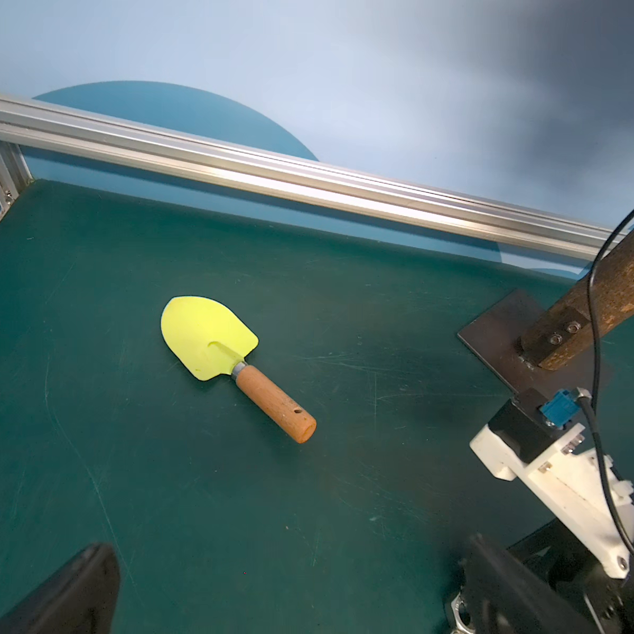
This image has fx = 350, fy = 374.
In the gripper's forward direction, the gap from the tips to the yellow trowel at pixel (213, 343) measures 23.6 cm.
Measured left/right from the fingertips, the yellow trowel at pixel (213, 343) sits 7.3 cm to the left.
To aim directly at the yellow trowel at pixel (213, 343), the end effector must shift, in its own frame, down.
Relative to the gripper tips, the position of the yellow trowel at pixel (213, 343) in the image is higher.
